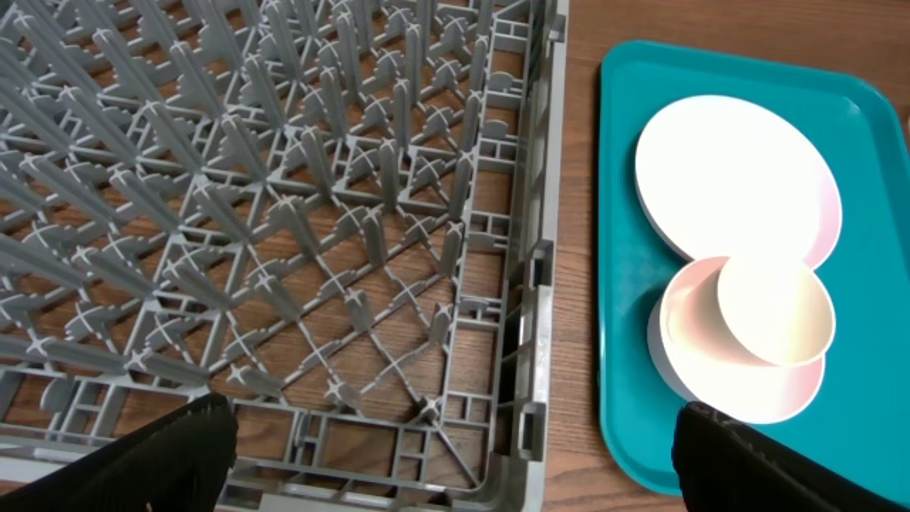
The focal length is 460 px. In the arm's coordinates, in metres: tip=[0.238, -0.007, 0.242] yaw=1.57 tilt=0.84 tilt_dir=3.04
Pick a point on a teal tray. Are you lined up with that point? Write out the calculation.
Teal tray: pixel (848, 433)
Going straight down, the gripper lands at: (417, 435)
Offset right in the image ≈ 0.332 m
Offset up in the image ≈ 0.002 m
Image right, in the arm's axes = (cos(yaw), sin(yaw)) = (cos(1.57), sin(1.57)) = (0.001, 1.000)
Image up, in the arm's axes = (-sin(yaw), cos(yaw)) = (-1.000, 0.001)
Move = offset right * image right + offset up * image up = 0.332 * (0.001, 1.000) + 0.002 * (-1.000, 0.001) = (-0.002, 0.332) m
Target = tip + move = (0.238, -0.007) + (-0.002, 0.332) = (0.236, 0.325) m
Distance to move = sqrt((-0.002)^2 + 0.332^2) = 0.332 m
Lined up (within 0.02 m)? 0.332 >= 0.02, so no
